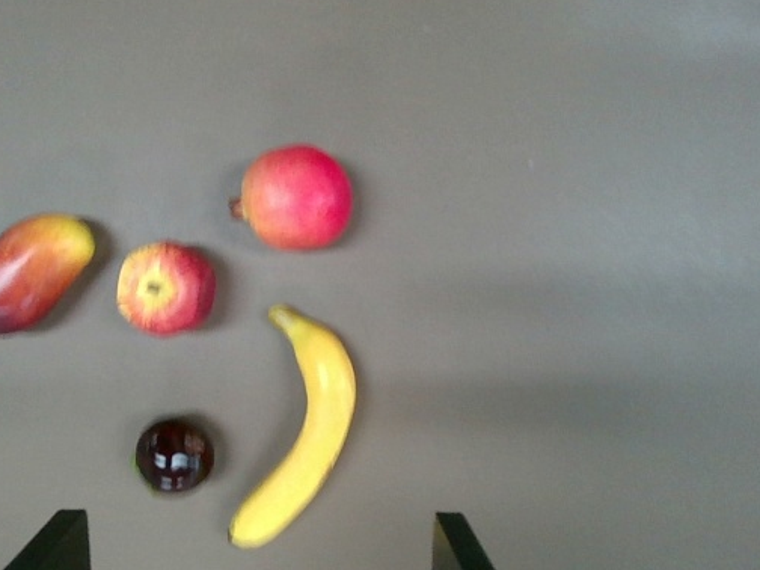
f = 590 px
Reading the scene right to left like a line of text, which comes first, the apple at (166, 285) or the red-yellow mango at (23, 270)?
the apple
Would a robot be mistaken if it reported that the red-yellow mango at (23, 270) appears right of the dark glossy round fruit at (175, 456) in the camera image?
yes
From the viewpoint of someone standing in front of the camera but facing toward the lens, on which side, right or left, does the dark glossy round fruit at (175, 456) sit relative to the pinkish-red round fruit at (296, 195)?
right
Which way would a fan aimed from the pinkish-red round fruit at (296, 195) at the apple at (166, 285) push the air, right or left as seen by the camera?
left
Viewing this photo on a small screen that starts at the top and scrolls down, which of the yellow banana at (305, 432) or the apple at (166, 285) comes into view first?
the apple
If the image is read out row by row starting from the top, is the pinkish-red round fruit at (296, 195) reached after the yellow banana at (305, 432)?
no
